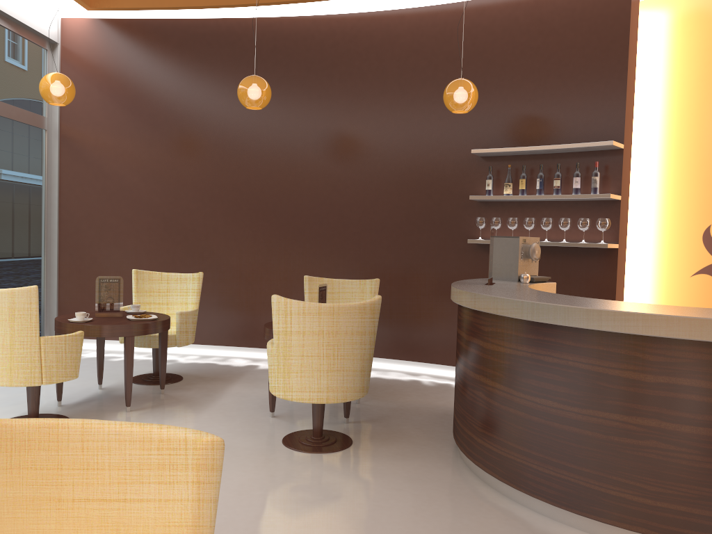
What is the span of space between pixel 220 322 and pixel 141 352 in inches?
38.0

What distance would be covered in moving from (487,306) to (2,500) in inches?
103

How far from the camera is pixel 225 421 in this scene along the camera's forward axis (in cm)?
457

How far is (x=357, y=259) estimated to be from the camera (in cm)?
671

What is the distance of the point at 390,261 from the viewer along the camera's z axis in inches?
260

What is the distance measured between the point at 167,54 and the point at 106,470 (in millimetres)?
6588

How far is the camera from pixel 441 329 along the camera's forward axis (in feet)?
21.0

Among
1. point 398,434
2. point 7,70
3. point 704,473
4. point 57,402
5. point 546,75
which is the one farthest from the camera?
point 7,70

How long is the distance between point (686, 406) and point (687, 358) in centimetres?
21

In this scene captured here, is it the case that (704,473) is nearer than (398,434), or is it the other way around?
(704,473)

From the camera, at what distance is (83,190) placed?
7.15 metres

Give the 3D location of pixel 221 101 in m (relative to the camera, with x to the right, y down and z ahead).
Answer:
(-1.52, -1.87, 6.95)

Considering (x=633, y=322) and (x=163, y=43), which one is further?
(x=163, y=43)

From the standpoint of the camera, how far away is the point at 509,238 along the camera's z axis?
15.4 feet

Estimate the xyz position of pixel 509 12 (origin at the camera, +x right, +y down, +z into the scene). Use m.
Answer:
(1.49, -2.47, 5.98)

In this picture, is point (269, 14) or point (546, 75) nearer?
point (546, 75)

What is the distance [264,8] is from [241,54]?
0.55 metres

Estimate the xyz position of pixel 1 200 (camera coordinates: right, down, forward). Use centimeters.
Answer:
(-361, -68, 629)

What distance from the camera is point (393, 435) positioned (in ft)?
14.3

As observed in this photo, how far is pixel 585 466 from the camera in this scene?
9.69ft

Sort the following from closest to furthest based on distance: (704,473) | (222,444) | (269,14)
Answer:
1. (222,444)
2. (704,473)
3. (269,14)

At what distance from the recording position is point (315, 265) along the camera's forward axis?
684cm

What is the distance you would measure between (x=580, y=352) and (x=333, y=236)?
13.5 ft
